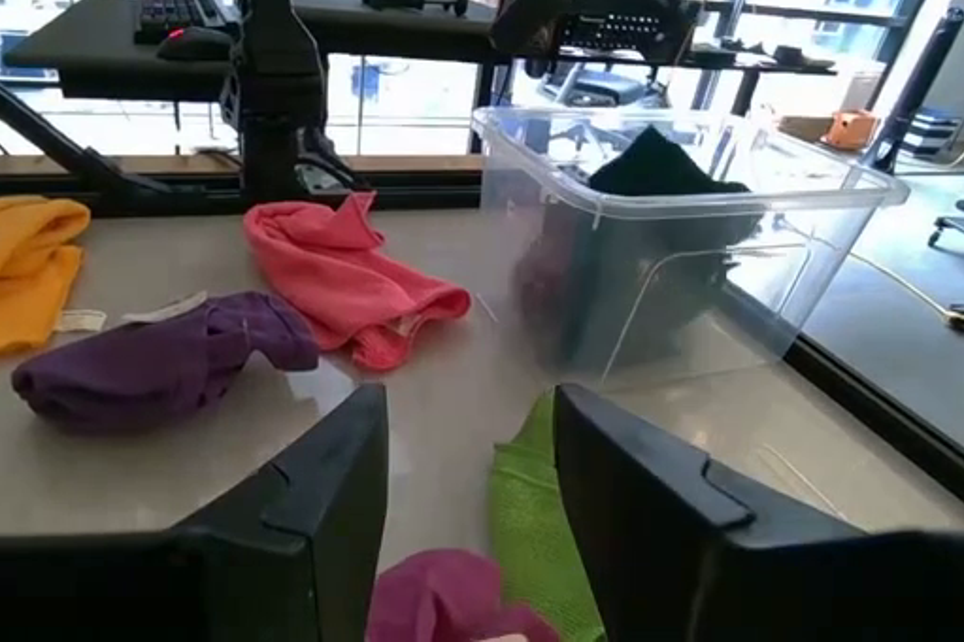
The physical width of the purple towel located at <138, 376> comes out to 0.052 meters.
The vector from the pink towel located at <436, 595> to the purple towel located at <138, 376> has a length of 0.187 meters.
